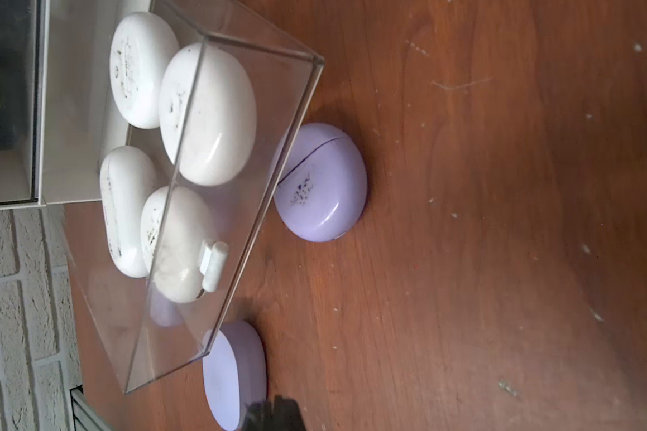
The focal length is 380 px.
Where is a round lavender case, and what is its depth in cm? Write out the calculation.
Location: (320, 195)
Opposite edges: (305, 238), (344, 132)
Size in the image = sqrt((344 - 305)^2 + (238 - 132)^2) = 113 px
Actual size: about 4.5 cm
Depth = focal length * actual size / size in the image = 380 * 4.5 / 113 = 15.1 cm
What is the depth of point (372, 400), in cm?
16.9
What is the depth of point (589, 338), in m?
0.107
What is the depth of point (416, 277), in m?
0.147
